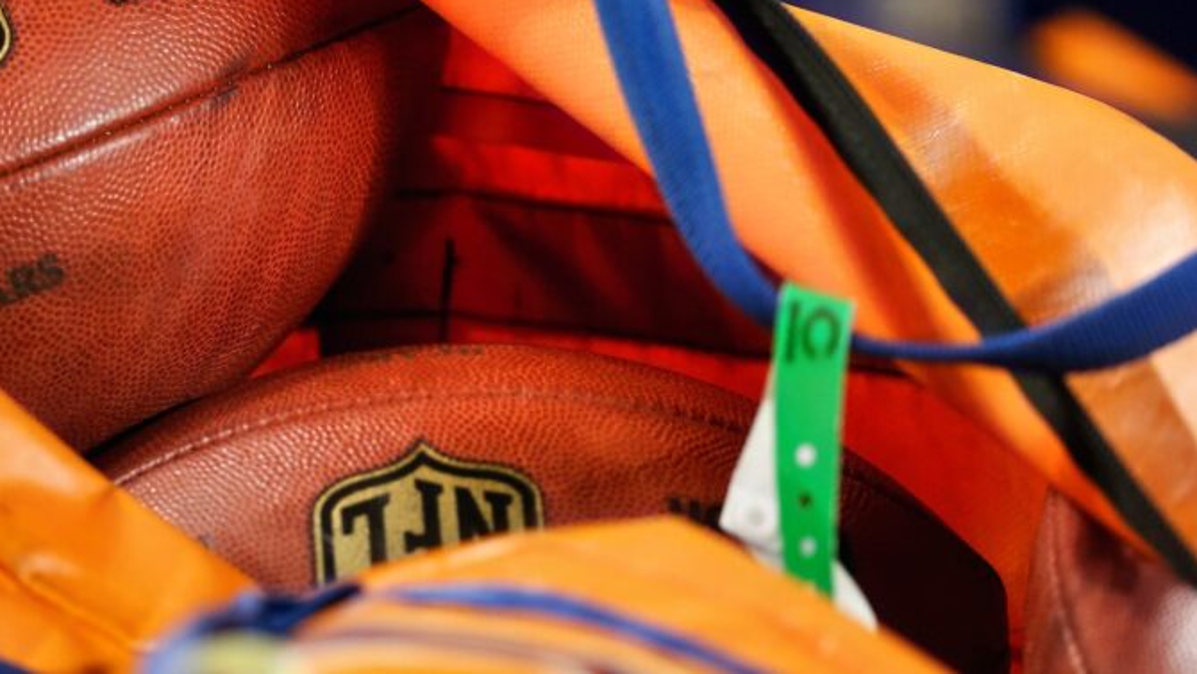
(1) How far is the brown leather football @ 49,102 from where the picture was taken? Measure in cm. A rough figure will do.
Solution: About 65 cm.
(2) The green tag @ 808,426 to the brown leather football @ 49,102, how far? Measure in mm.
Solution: About 226 mm.
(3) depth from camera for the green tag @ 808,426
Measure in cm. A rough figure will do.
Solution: About 57 cm.
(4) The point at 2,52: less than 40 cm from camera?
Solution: No.
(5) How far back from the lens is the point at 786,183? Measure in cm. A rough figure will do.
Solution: About 62 cm.
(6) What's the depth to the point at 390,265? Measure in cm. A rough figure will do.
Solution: About 81 cm.
